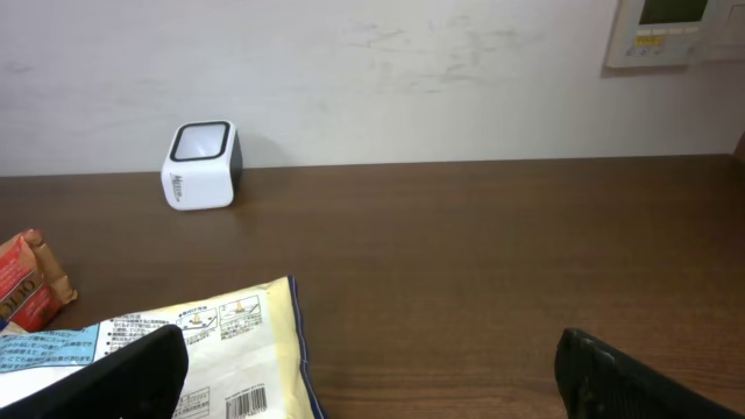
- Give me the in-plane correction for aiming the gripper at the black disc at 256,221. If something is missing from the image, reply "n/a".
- n/a
